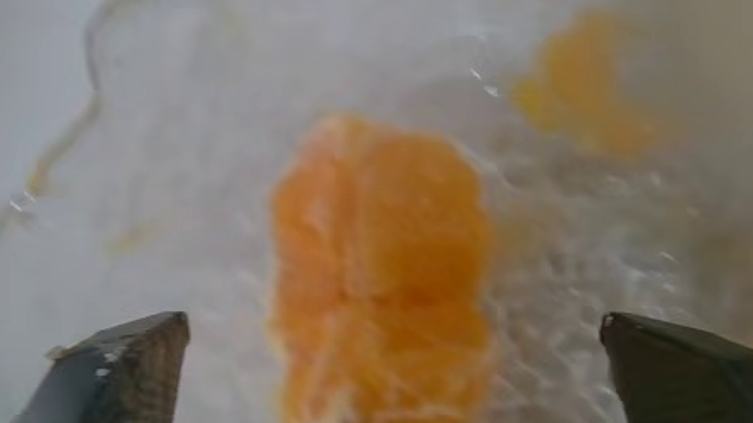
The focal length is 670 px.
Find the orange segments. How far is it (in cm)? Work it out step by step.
Position in the image: (378, 298)
Edge pixels: (273, 327), (491, 330)
Apparent span = sqrt((491 - 273)^2 + (330 - 327)^2) = 218 px
Real span: about 3.8 cm
Depth = focal length * real span / apparent span = 670 * 3.8 / 218 = 11.7 cm
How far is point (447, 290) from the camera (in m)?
0.11
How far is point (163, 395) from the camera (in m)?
0.09
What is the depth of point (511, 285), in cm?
11.8
